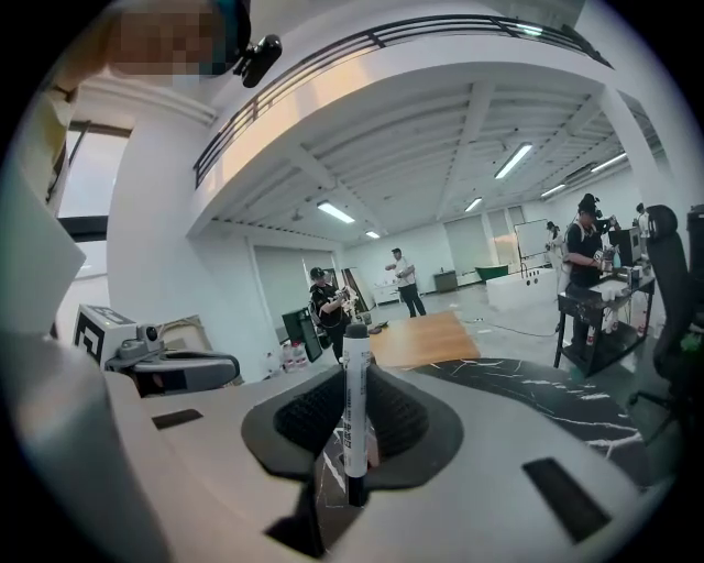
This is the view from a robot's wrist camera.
Operator: The point at (305,195) is how far from the camera?
(A) 1.69m
(B) 2.59m
(C) 3.99m
Robot: B
Operator: How much distance separates the camera from the point at (248,288)?
(A) 18.12m
(B) 2.82m
(C) 9.75m
(D) 5.24m
Robot: B
Operator: The point at (234,168) or the point at (407,218): which one is nearer the camera?
(A) the point at (407,218)
(B) the point at (234,168)
Robot: B
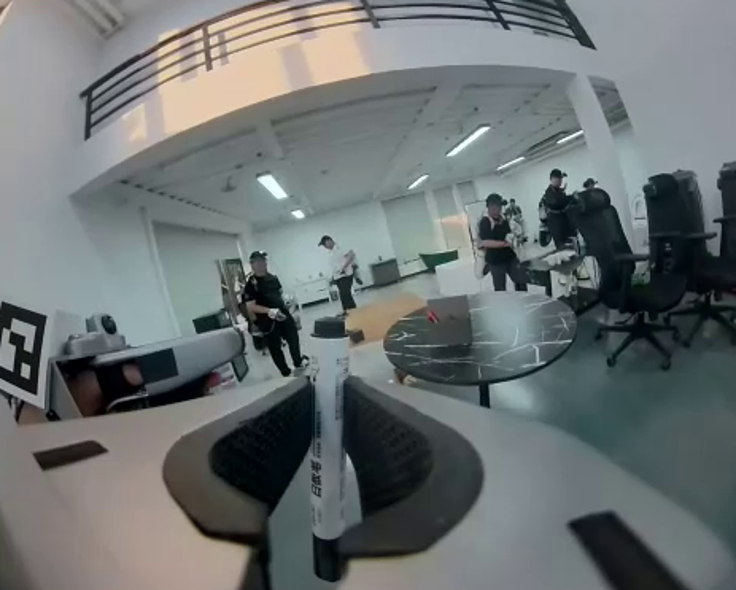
Operator: The point at (426,175) is how far from the camera?
(A) 8.58m
(B) 5.31m
Robot: B
Operator: How much distance separates the camera from the point at (143,232)?
(A) 4.90m
(B) 2.27m
(C) 22.81m
(D) 10.57m
Robot: B
Operator: The pen holder at pixel (452,310) or the point at (444,218): which one is nearer the camera?
(A) the point at (444,218)
(B) the pen holder at pixel (452,310)
Robot: B
